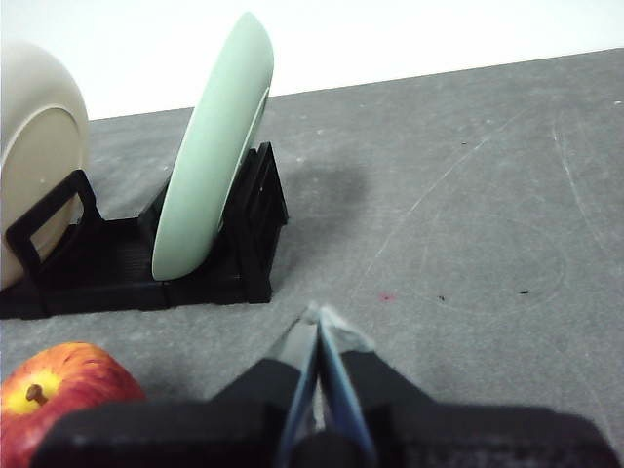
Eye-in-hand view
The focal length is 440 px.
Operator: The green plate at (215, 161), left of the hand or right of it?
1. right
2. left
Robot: 2
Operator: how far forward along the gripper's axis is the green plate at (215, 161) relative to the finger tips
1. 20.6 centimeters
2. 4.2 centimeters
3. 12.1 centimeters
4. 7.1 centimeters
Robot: 3
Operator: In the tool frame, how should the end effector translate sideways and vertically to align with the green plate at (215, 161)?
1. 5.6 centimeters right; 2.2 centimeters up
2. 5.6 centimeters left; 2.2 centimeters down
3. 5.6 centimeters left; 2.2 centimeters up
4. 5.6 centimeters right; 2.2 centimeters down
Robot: 3
